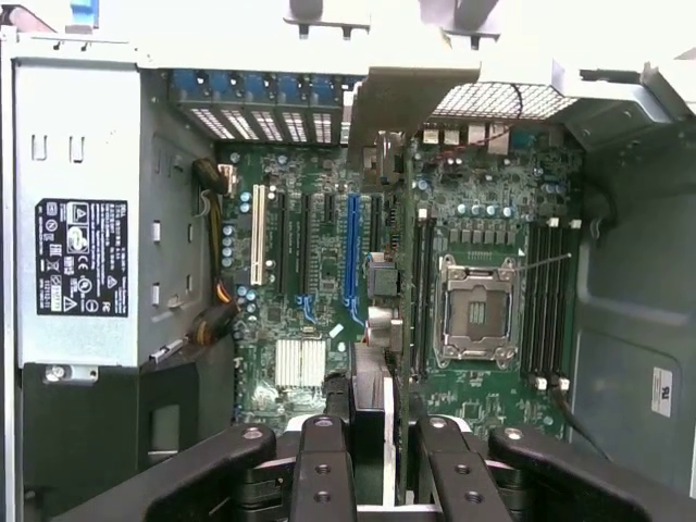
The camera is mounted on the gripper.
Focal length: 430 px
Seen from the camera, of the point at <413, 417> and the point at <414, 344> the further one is the point at <414, 344>.
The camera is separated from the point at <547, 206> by 0.38 m.
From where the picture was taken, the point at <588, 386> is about 0.37 m away.
